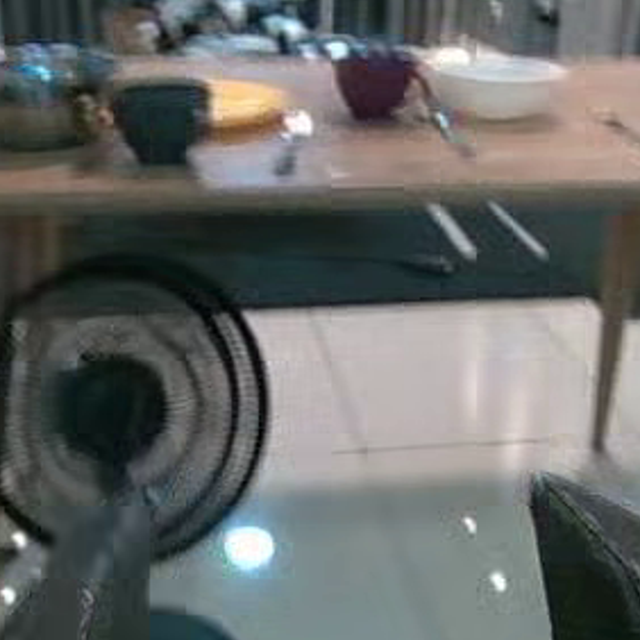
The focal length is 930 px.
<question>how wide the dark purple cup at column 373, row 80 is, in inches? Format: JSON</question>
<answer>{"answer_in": 3.0}</answer>
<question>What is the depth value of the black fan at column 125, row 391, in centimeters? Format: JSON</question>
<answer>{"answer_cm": 92.9}</answer>
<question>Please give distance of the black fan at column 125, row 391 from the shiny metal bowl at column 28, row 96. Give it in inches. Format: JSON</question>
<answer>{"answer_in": 11.5}</answer>
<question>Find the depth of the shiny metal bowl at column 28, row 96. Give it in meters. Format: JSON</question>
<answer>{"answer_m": 0.819}</answer>
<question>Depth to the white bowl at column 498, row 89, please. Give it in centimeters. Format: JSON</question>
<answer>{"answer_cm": 91.5}</answer>
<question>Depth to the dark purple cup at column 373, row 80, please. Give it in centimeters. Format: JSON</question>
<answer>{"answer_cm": 92.3}</answer>
